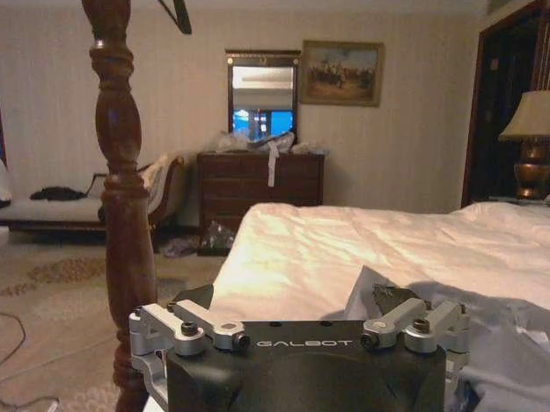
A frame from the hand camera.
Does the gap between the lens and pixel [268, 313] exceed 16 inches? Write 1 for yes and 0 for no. 1
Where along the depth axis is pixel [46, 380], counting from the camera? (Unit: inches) 53.9 inches
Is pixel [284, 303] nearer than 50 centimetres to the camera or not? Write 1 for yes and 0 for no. 0
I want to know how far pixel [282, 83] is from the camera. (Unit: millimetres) 3562 millimetres
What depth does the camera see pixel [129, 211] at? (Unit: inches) 26.6 inches
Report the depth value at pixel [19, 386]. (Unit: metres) 1.329 metres
